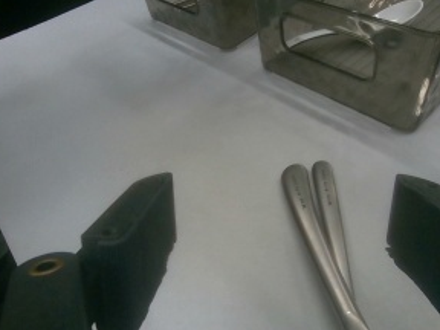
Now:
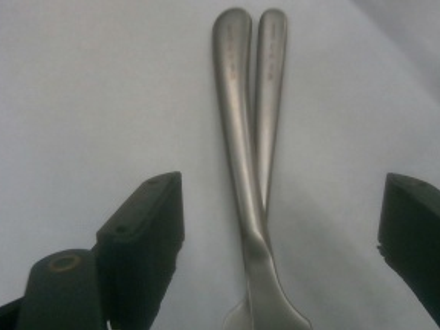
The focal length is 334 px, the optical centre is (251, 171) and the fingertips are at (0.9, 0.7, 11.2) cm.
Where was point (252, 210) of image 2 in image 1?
[339, 293]
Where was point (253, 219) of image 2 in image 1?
[344, 302]
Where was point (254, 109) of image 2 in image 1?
[323, 226]
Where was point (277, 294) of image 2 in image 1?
out of view
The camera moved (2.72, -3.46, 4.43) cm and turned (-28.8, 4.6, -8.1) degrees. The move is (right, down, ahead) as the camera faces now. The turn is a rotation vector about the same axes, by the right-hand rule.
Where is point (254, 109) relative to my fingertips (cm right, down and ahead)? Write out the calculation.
Same point in image 1: (323, 226)
Lens distortion: small
Corrected for the turn = (323, 226) rotated by (28.8, -4.6, 8.1) degrees = (301, 62)
Parallax in x = 301 - 254 = 47 px
Pixels from centre = 301 - 251 = 50 px
Depth = (focal length × move right - pixels from centre × move ahead) / parallax = (334 × 2.72 - 50 × 4.43) / 47 = (908.48 - 221.5) / 47 = 686.98 / 47 = 14.6 cm
Right of the camera = (x - centre x) × depth / focal length = (254 - 251) × 14.6 / 334 = 0.1 cm
Down from the camera = (y - centre y) × depth / focal length = (109 - 171) × 14.6 / 334 = -2.7 cm
Offset = (right, down, depth) - fingertips = (0.1, -2.7, 14.6) - (0.9, 0.7, 11.2) = (-0.8, -3.4, 3.4) cm
Would the fingertips close on that exact spot? no
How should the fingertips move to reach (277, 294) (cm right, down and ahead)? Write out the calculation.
Same point in image 1: out of view, so can't triangulate
Estimated depth ≈ 12.6 cm
Right of the camera = (x - centre x) × depth / focal length = (277 - 251) × 12.6 / 334 = 1.0 cm
Down from the camera = (y - centre y) × depth / focal length = (294 - 171) × 12.6 / 334 = 4.6 cm
Offset = (right, down, depth) - fingertips = (1.0, 4.6, 12.6) - (0.9, 0.7, 11.2) = (0.1, 3.9, 1.4) cm
Would the fingertips close on that exact spot? no
